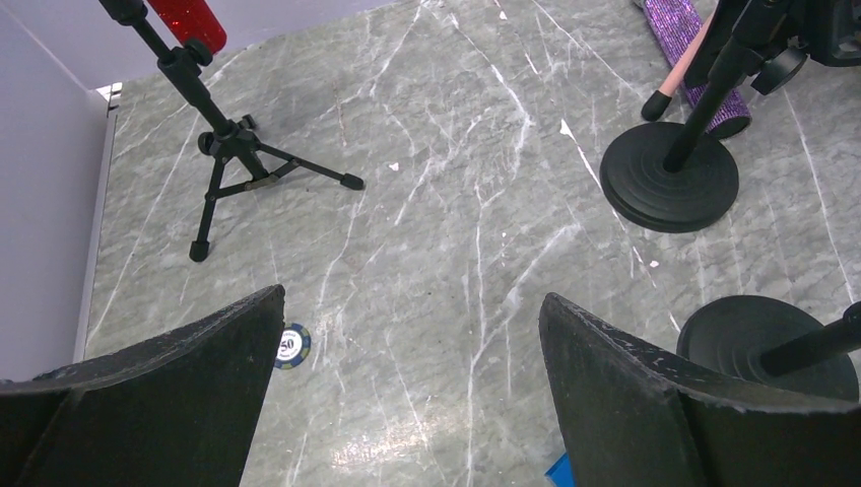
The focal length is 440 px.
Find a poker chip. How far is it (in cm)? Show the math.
Location: (294, 349)
Endpoints: (288, 369), (300, 325)
Apparent span = √((300 - 288)² + (369 - 325)²) = 46 px
Physical span ≈ 3.8 cm
Depth = focal length × physical span / apparent span = 440 × 3.8 / 46 = 36.3 cm
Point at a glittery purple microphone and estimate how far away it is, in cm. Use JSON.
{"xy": [679, 20], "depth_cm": 43.9}
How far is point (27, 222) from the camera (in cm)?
43.5
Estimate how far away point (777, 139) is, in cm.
40.4
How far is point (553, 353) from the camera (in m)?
0.13
